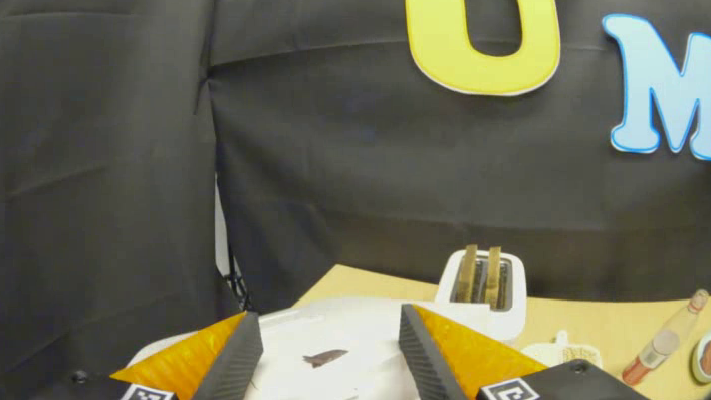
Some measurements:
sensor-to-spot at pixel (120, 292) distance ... 24 in
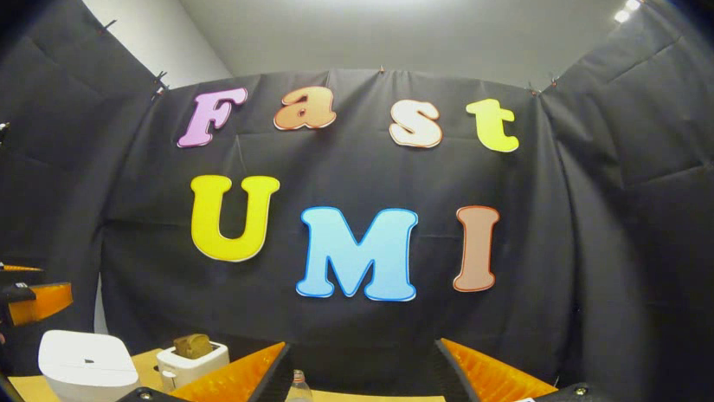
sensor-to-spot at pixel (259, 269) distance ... 32 in
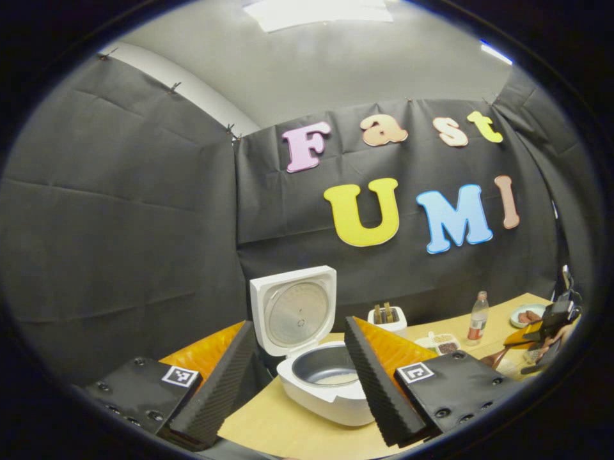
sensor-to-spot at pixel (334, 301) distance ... 23 in
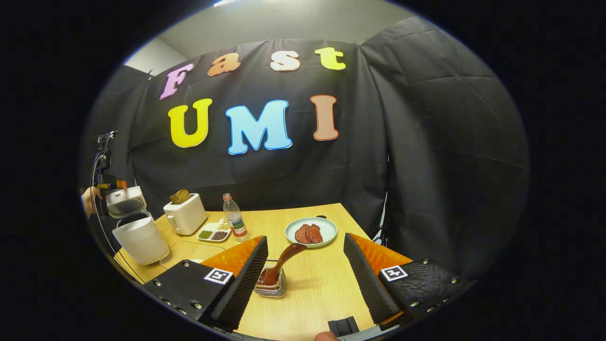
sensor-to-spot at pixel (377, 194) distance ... 33 in
